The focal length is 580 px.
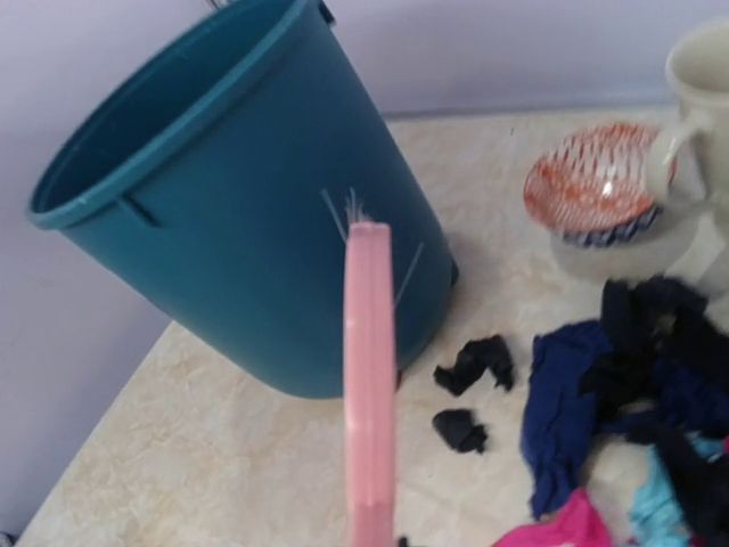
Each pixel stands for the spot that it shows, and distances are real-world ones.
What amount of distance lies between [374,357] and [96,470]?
0.610 metres

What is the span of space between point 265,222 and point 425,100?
47.5cm

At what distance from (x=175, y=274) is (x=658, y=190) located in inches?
11.25

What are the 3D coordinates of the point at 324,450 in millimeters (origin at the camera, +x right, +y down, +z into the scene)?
(-28, 142, 455)

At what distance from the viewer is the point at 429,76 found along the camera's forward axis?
694 mm

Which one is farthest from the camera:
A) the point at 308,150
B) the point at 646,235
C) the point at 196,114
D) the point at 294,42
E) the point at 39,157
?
the point at 39,157

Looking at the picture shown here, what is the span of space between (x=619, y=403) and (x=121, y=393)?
57.4 centimetres

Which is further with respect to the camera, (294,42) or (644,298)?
(644,298)

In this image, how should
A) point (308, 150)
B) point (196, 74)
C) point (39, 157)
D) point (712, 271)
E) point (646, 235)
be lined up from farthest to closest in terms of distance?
point (39, 157), point (196, 74), point (646, 235), point (712, 271), point (308, 150)

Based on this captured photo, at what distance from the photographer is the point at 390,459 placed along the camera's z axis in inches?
4.39

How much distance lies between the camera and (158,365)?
2.213ft

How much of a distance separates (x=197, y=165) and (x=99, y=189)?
5.2 cm

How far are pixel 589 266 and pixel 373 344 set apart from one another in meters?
0.362

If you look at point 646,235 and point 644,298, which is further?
point 646,235

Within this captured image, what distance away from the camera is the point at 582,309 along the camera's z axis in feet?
1.347

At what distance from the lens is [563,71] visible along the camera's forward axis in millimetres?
574

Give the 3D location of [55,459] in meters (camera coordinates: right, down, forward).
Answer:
(-0.383, 0.234, 0.664)

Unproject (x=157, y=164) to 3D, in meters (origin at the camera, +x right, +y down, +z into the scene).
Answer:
(-0.099, -0.054, 0.276)

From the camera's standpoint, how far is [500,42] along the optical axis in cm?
59.1

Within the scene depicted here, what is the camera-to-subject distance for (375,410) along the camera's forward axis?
112mm

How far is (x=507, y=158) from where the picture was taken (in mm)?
574

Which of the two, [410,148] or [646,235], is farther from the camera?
[410,148]

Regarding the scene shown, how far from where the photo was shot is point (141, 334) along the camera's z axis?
0.742 metres
